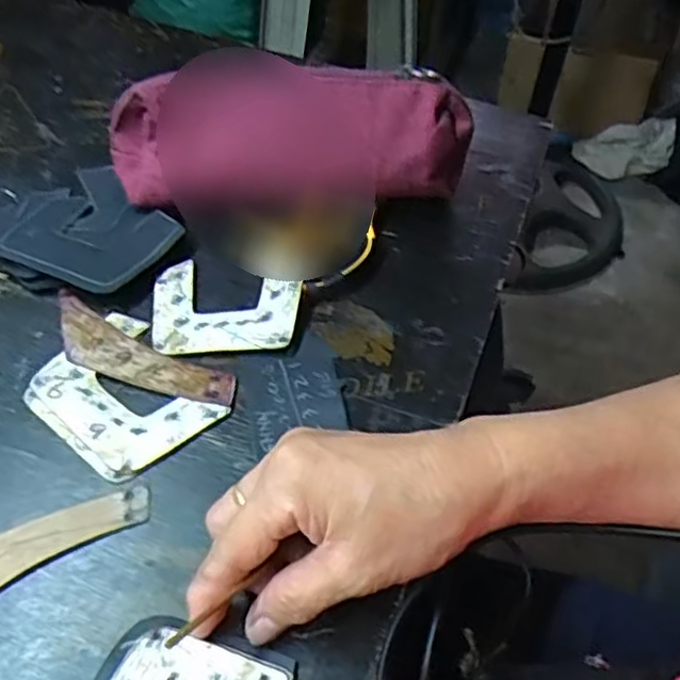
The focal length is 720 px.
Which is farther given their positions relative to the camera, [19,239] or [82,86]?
[82,86]

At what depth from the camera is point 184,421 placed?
374 mm

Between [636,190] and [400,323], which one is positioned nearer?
[400,323]

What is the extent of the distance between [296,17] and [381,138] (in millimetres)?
1239

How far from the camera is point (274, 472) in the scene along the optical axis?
0.279 m

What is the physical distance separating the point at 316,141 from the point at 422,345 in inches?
5.95

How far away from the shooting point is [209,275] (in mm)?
444

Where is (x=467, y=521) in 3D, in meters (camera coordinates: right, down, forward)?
(0.048, 0.069, 0.274)

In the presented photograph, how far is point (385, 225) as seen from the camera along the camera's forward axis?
1.551 ft

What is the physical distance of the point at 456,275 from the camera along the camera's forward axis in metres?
0.453

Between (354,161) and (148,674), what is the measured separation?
313 millimetres

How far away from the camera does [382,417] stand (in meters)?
0.382

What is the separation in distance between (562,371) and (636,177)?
0.605 metres

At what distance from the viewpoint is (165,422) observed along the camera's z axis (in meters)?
0.372

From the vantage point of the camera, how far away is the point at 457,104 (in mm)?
467

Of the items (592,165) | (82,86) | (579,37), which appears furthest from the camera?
(592,165)

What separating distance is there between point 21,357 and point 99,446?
3.08 inches

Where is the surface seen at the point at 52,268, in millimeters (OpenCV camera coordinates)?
(-168, -42, 421)

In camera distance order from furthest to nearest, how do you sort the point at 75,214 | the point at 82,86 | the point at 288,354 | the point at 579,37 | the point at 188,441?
the point at 579,37, the point at 82,86, the point at 75,214, the point at 288,354, the point at 188,441

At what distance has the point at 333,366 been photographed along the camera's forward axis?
1.320 ft

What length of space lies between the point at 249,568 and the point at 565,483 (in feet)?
0.425

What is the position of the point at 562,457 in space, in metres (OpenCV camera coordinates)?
(0.088, 0.047, 0.287)
